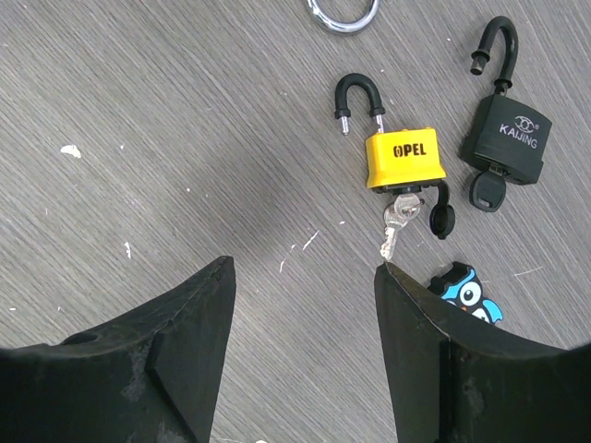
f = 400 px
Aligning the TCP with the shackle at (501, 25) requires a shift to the right.
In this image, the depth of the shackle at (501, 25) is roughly 27.5cm.
